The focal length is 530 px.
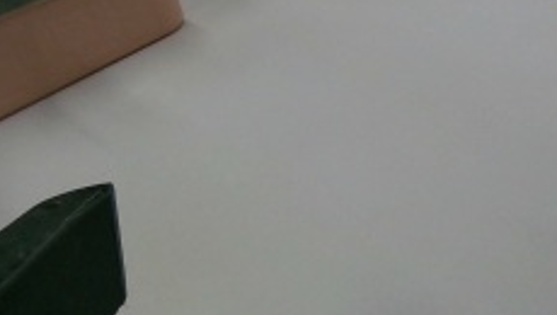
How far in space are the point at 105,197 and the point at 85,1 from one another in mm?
384

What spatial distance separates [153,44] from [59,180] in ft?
0.592

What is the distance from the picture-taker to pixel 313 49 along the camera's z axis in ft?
1.315

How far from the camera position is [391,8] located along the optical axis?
42.7cm

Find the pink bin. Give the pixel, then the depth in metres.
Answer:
(20, 30), 0.409 metres

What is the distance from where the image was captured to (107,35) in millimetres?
452

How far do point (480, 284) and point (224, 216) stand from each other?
133 millimetres

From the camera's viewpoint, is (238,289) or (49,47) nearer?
(238,289)

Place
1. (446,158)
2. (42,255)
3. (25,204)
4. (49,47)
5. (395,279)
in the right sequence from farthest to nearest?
(49,47)
(25,204)
(446,158)
(395,279)
(42,255)

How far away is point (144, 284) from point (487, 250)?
15.8cm

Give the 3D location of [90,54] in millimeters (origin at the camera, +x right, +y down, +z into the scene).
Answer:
(-153, -85, 450)

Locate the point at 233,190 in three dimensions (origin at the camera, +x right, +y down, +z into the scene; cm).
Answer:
(-2.4, 1.8, 29.3)

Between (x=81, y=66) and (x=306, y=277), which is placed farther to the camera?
(x=81, y=66)

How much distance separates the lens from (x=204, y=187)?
302 mm

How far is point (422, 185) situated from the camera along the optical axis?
259 mm

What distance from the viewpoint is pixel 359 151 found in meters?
0.292

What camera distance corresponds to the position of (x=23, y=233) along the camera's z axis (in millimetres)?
77

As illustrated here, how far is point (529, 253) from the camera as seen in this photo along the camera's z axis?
0.693ft
